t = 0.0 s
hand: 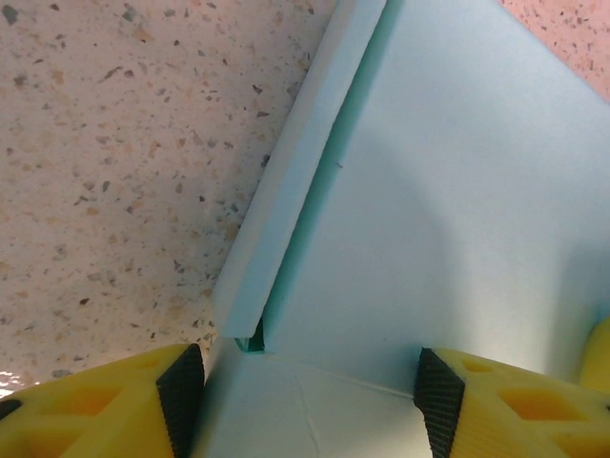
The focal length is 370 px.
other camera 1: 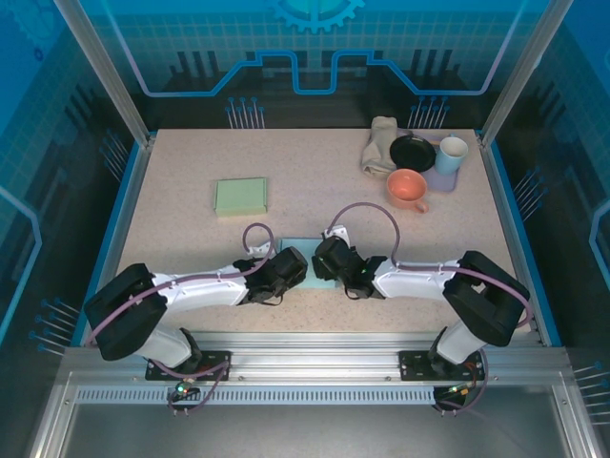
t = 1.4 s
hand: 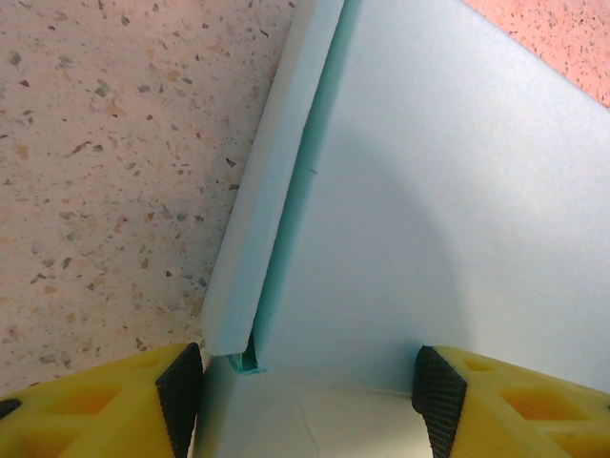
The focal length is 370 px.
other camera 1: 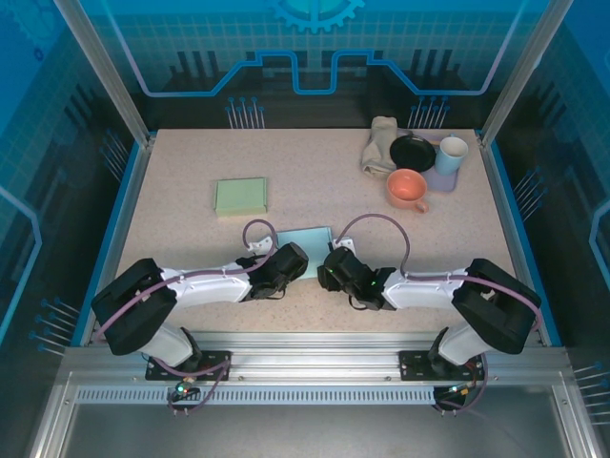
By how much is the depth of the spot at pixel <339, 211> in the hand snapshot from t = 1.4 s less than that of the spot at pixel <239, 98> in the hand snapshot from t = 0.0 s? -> 2.9 centimetres
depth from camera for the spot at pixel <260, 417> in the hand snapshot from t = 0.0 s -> 8.0 centimetres
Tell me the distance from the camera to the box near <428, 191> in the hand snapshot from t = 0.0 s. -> 9.2 centimetres
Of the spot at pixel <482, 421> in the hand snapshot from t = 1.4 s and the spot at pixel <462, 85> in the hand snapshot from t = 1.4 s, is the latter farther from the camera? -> Yes
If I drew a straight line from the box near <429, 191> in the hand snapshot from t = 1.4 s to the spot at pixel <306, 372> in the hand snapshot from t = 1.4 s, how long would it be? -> 5.2 centimetres
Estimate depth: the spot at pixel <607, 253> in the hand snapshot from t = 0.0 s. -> 11.9 centimetres
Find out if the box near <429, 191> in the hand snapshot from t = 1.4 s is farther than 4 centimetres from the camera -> Yes
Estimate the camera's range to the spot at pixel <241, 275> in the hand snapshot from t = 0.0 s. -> 7.5 centimetres
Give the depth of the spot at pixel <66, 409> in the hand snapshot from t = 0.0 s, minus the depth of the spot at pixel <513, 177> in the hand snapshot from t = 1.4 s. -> -3.8 centimetres
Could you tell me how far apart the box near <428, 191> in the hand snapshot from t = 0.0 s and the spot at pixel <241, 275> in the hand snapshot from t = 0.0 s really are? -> 5.0 centimetres
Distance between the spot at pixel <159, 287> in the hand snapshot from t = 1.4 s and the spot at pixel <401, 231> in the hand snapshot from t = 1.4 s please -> 6.8 centimetres
